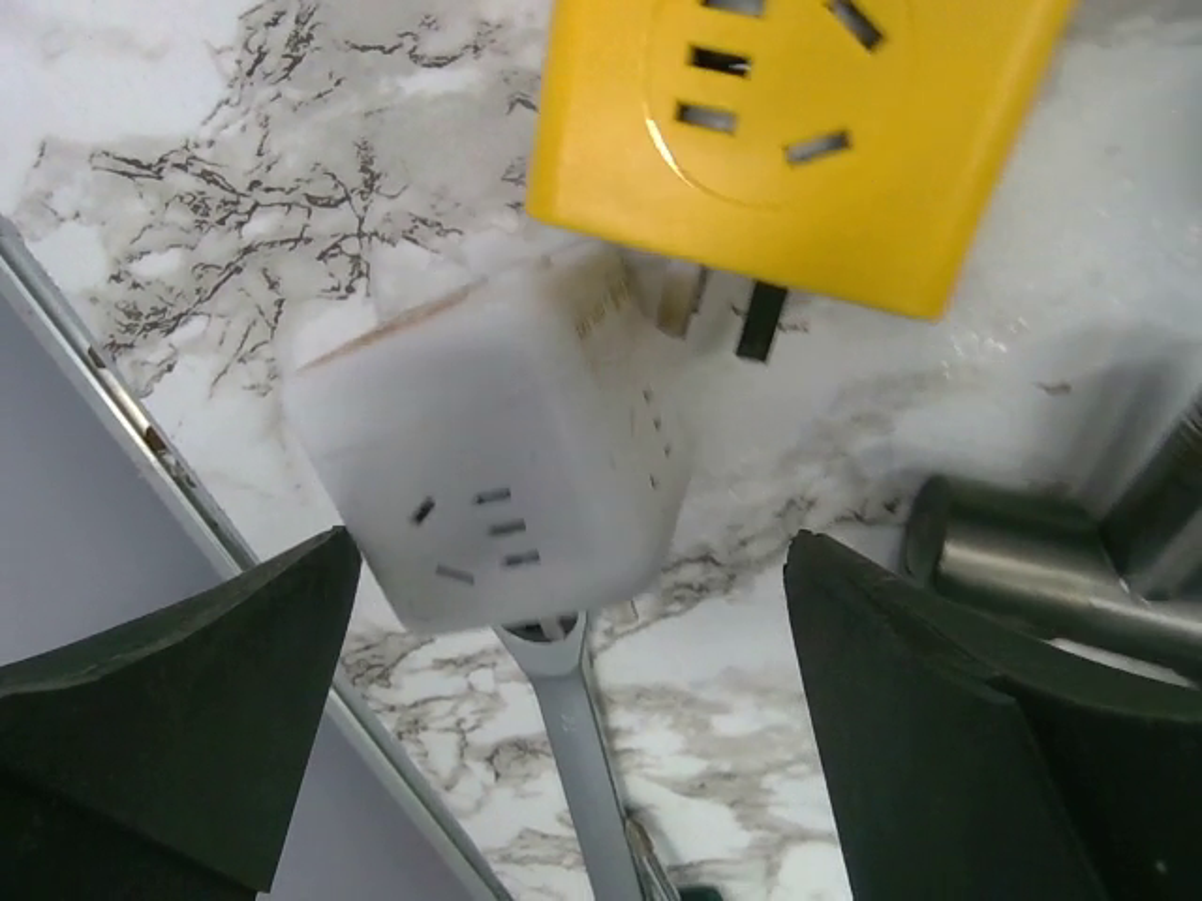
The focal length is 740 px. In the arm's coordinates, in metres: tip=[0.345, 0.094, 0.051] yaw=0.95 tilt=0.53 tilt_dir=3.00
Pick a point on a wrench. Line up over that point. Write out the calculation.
Wrench: pixel (583, 789)
Where the gripper would land: (574, 552)
Error right in the image ≈ -0.011 m
Error up in the image ≈ -0.106 m
Image right, in the arm's axes = (cos(yaw), sin(yaw)) = (cos(0.95), sin(0.95)) = (0.582, 0.813)
Image up, in the arm's axes = (-sin(yaw), cos(yaw)) = (-0.813, 0.582)
Move = error right * image right + error up * image up = -0.011 * (0.582, 0.813) + (-0.106) * (-0.813, 0.582) = (0.080, -0.071) m
Target = tip + move = (0.345, 0.094) + (0.080, -0.071) = (0.425, 0.023) m
Length of the move = sqrt(0.080^2 + (-0.071)^2) = 0.107 m
Already lined up (within 0.02 m)? 0.107 >= 0.02, so no
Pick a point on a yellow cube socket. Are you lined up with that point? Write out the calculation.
Yellow cube socket: pixel (789, 132)
Where the gripper would land: (574, 552)
Error right in the image ≈ 0.037 m
Error up in the image ≈ 0.078 m
Image right, in the arm's axes = (cos(yaw), sin(yaw)) = (cos(0.95), sin(0.95)) = (0.582, 0.813)
Image up, in the arm's axes = (-sin(yaw), cos(yaw)) = (-0.813, 0.582)
Move = error right * image right + error up * image up = 0.037 * (0.582, 0.813) + 0.078 * (-0.813, 0.582) = (-0.042, 0.075) m
Target = tip + move = (0.345, 0.094) + (-0.042, 0.075) = (0.303, 0.169) m
Length of the move = sqrt((-0.042)^2 + 0.075^2) = 0.086 m
Lined up (within 0.02 m)? 0.086 >= 0.02, so no
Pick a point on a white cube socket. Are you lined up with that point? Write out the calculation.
White cube socket: pixel (489, 460)
Where the gripper would land: (574, 552)
Error right in the image ≈ -0.008 m
Error up in the image ≈ 0.029 m
Image right, in the arm's axes = (cos(yaw), sin(yaw)) = (cos(0.95), sin(0.95)) = (0.582, 0.813)
Image up, in the arm's axes = (-sin(yaw), cos(yaw)) = (-0.813, 0.582)
Move = error right * image right + error up * image up = -0.008 * (0.582, 0.813) + 0.029 * (-0.813, 0.582) = (-0.028, 0.010) m
Target = tip + move = (0.345, 0.094) + (-0.028, 0.010) = (0.317, 0.104) m
Length of the move = sqrt((-0.028)^2 + 0.010^2) = 0.030 m
Lined up (within 0.02 m)? 0.030 >= 0.02, so no
